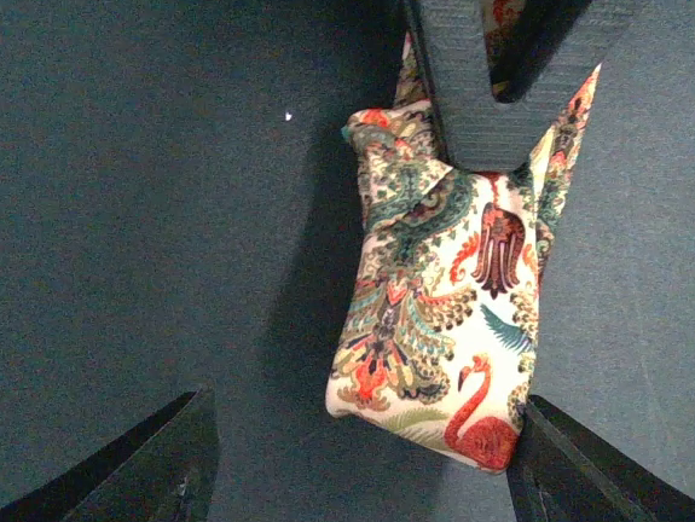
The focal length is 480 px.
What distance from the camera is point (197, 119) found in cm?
11.5

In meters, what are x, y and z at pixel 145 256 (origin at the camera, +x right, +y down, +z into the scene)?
(-0.050, -0.001, 0.118)

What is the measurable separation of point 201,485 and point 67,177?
0.080m

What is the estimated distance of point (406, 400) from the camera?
86 mm

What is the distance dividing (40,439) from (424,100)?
124mm

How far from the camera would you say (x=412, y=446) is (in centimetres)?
11.8

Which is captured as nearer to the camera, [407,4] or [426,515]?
[407,4]

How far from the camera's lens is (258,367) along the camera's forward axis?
0.118 meters

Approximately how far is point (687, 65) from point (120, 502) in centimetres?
14.4

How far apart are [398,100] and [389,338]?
52mm

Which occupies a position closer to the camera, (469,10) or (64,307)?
(469,10)

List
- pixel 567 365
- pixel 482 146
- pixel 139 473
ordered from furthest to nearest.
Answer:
pixel 567 365
pixel 482 146
pixel 139 473

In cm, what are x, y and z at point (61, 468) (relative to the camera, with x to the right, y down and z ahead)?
(-7.3, 5.3, 12.1)

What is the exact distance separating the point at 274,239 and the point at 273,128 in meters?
0.027

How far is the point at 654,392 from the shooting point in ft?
0.374

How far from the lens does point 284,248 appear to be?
11.6 centimetres

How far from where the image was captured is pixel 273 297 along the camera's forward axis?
11.7 cm

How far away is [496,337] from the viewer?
8.7cm

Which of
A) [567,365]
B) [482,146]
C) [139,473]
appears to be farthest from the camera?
[567,365]

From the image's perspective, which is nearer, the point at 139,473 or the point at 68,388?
the point at 139,473

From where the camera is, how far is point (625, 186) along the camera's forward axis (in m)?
0.112

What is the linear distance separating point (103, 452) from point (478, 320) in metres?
0.064

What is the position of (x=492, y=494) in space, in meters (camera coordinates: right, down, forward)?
(0.036, 0.058, 0.117)
